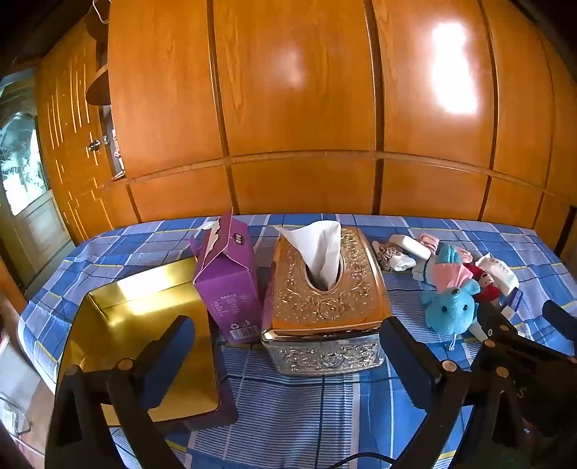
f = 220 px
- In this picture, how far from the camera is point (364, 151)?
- Around 0.476 m.
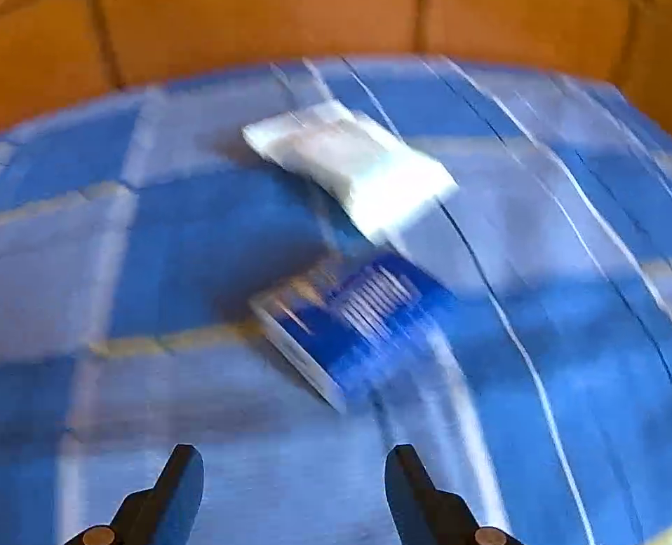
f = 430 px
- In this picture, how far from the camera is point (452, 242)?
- Around 0.259 m.
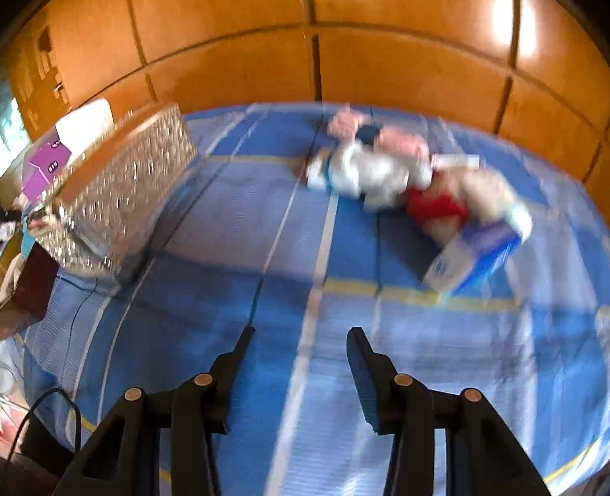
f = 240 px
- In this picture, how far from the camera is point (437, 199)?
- Around 0.167 m.
